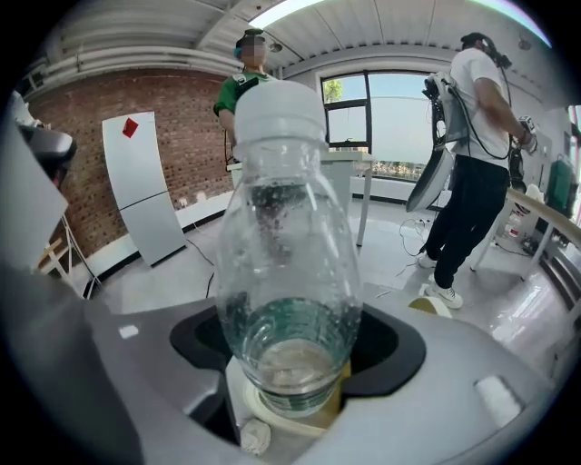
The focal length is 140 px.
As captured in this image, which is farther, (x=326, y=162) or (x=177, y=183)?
(x=177, y=183)

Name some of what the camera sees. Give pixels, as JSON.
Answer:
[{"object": "clear bottle", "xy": [285, 244]}]

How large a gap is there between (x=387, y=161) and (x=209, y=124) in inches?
124.47

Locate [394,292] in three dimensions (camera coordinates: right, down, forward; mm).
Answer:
(611, 397, 692)

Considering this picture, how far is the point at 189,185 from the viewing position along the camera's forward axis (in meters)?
1.636

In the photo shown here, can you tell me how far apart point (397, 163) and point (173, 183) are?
12.036 feet

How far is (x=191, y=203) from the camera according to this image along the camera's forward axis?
1723 millimetres

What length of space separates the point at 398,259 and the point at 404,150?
225.5 cm

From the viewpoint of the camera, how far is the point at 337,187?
14.52 inches

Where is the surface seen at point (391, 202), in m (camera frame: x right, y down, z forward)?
(1.808, -0.488, 2.243)

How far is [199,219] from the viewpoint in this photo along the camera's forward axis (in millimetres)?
1864

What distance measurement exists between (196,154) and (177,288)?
183.4 cm

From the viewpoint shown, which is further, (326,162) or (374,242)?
(374,242)

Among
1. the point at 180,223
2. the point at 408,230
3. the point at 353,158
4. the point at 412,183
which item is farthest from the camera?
the point at 412,183

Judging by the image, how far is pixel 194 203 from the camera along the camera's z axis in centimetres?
176.6

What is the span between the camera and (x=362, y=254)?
105.3cm

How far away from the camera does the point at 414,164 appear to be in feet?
6.274

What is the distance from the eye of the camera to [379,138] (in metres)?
2.038
